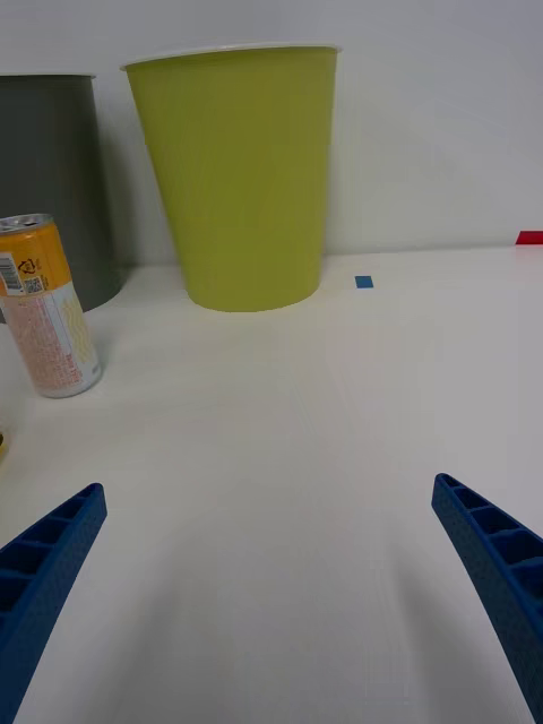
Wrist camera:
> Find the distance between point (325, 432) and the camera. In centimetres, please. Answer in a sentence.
In camera coordinates, point (325, 432) has a depth of 29.8 centimetres.
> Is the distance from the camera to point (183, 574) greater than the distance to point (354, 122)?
nope
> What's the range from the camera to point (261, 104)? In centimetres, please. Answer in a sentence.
Point (261, 104) lies at roughly 35.9 centimetres from the camera.
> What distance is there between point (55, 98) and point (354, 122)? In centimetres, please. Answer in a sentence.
From point (55, 98) to point (354, 122) it is 32.7 centimetres.
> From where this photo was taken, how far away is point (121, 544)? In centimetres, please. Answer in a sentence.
The estimated depth of point (121, 544) from the camera is 23.4 centimetres.
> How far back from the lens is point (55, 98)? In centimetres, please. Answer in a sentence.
The camera is separated from point (55, 98) by 39.8 centimetres.
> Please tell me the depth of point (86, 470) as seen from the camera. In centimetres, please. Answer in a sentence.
From the viewpoint of this photo, point (86, 470) is 28.3 centimetres away.
